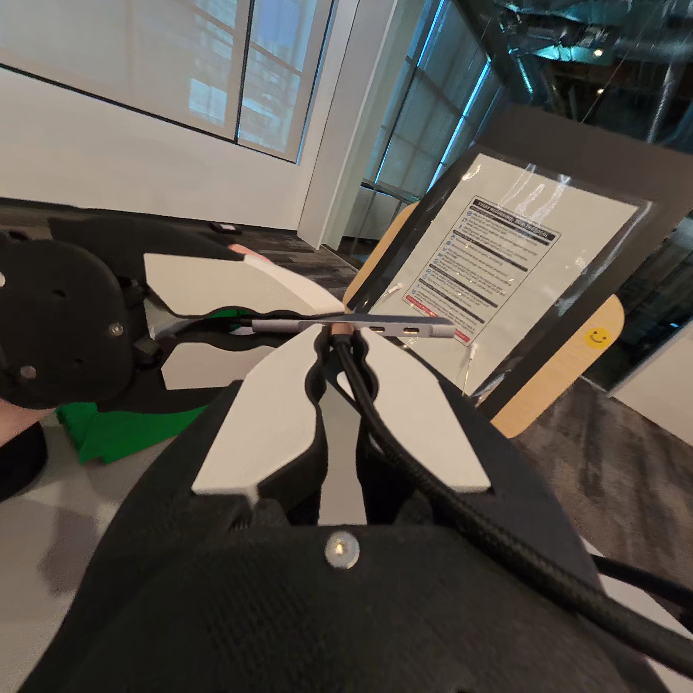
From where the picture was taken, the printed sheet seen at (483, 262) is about 0.408 m away.
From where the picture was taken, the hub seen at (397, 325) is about 0.145 m away.
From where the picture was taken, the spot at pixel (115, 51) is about 1.881 m away.
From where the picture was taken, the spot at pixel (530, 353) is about 0.374 m away.
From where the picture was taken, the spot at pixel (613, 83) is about 3.706 m away.
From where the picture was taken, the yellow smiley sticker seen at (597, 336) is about 0.343 m away.
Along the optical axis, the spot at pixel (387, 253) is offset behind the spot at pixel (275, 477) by 0.421 m.
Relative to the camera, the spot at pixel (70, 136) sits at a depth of 1.929 m.
